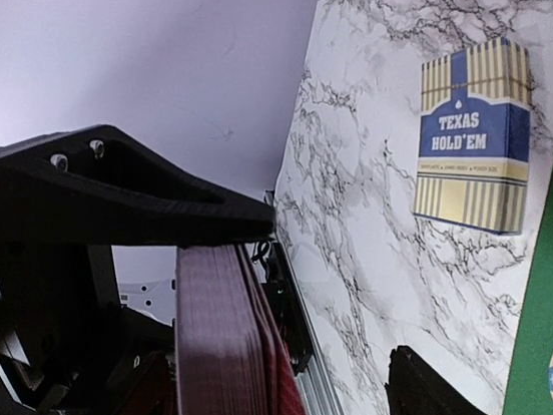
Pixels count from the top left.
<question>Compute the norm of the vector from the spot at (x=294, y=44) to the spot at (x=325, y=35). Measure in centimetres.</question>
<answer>10.3 cm.</answer>
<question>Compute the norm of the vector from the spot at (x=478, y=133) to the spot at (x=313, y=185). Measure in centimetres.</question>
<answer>26.4 cm.</answer>
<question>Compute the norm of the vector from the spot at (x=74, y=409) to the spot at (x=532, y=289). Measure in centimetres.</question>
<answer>19.2 cm.</answer>
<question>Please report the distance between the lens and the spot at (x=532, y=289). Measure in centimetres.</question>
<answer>12.2 cm.</answer>
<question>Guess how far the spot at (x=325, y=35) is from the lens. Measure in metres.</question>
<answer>0.375 m.</answer>
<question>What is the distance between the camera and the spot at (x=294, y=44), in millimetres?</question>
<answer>467 mm.</answer>
